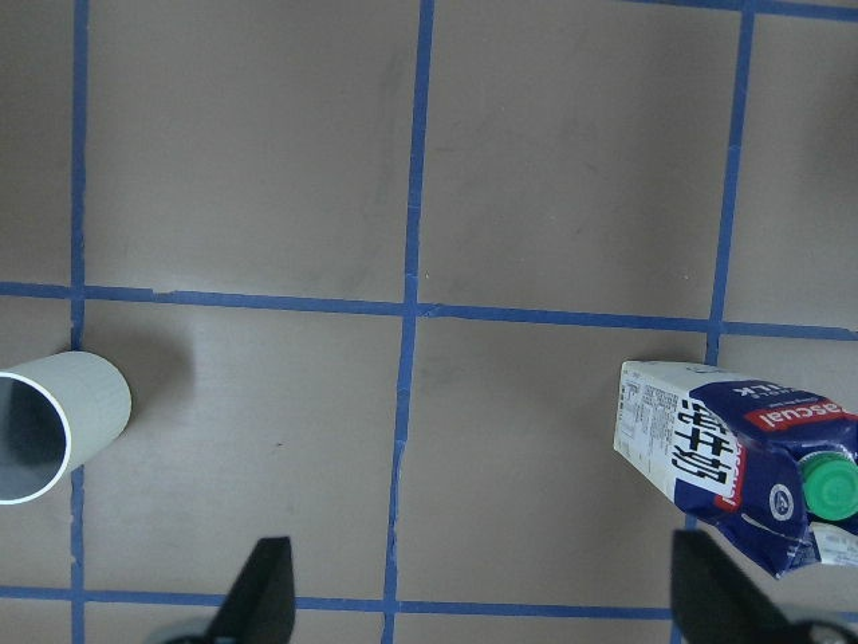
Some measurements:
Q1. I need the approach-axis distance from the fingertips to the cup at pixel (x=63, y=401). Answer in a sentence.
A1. It's 22.0 centimetres.

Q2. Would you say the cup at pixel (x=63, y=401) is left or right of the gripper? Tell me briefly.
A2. Left, I think.

